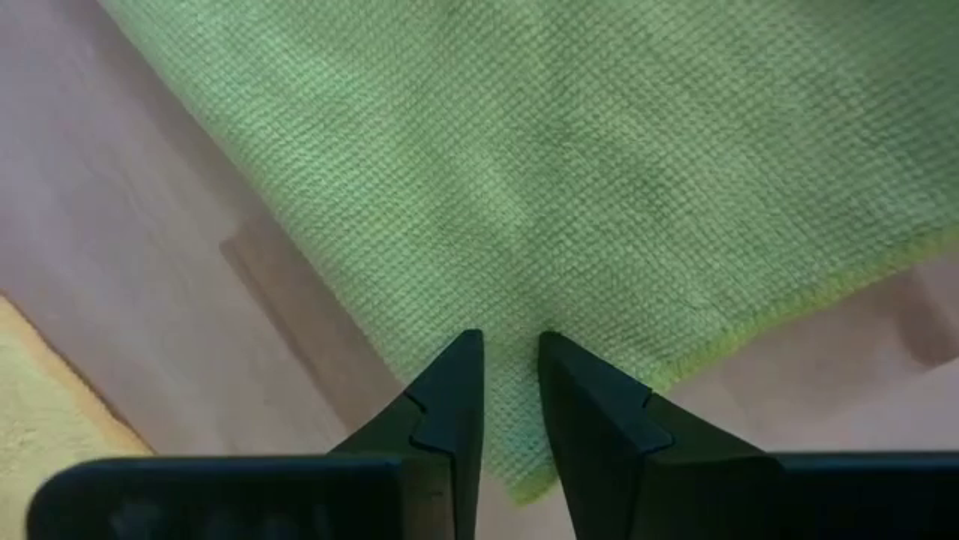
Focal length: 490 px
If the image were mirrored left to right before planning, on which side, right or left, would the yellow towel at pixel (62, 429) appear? Right.
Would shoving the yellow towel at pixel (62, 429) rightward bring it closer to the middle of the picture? Yes.
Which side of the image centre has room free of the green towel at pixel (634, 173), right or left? Left.
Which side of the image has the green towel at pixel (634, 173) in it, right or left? Right.
